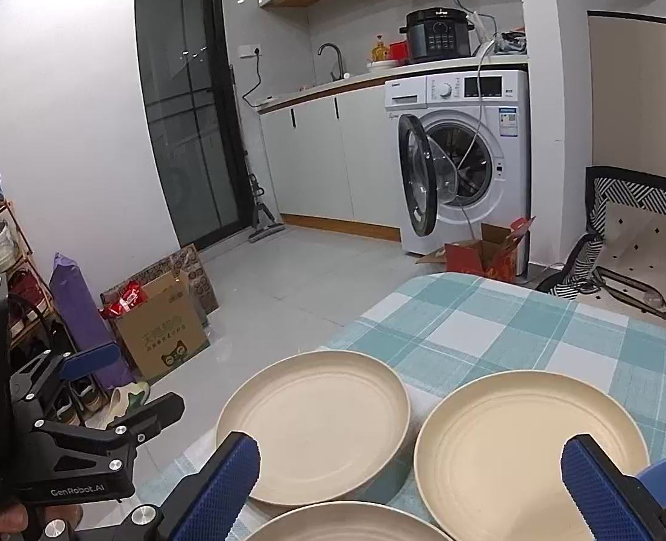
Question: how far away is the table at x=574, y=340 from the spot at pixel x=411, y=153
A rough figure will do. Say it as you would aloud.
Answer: One thousand two hundred forty-five millimetres

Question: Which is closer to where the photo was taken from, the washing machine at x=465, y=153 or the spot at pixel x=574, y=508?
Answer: The spot at pixel x=574, y=508

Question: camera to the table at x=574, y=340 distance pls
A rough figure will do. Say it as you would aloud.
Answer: Three hundred sixty-nine millimetres

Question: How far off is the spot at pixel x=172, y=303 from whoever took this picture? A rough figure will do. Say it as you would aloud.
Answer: One thousand two hundred eighty-one millimetres

